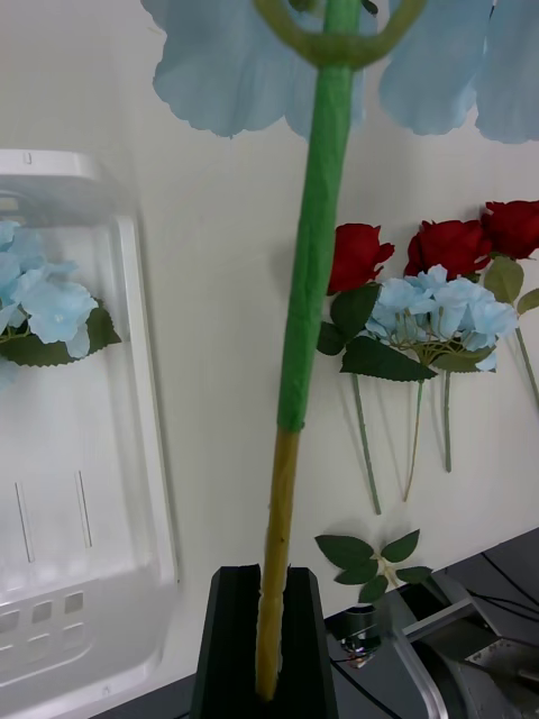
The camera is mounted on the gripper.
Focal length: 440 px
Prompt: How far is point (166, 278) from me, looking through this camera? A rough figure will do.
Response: 41 cm.

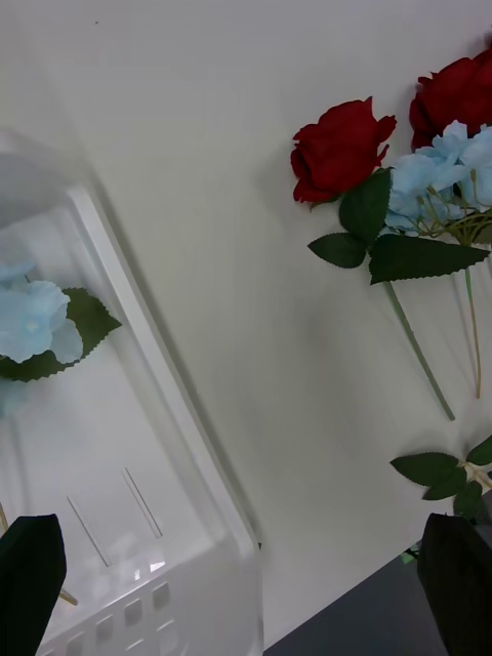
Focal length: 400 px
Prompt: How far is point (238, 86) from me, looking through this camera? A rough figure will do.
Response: 34 cm.

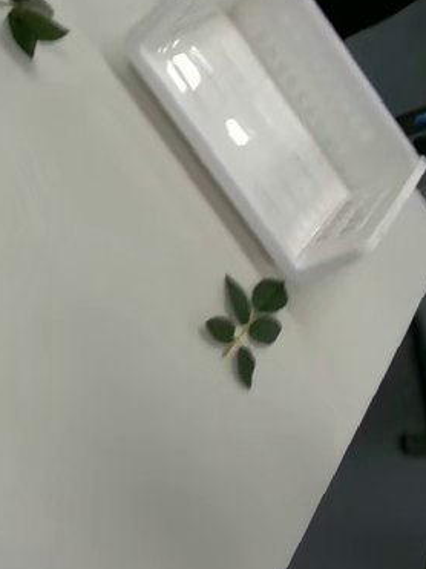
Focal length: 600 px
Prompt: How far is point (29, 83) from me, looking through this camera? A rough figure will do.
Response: 60 cm.

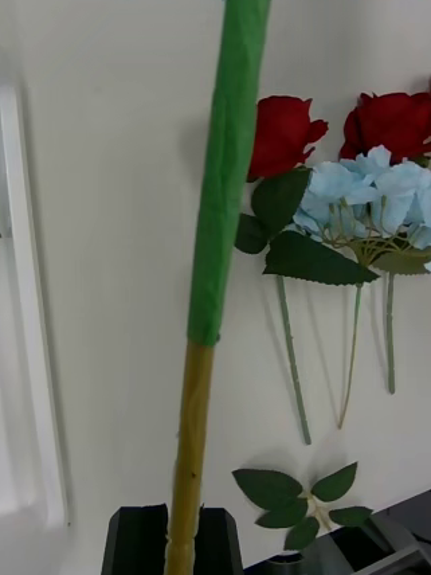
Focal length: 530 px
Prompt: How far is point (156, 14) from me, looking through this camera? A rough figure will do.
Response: 41 cm.

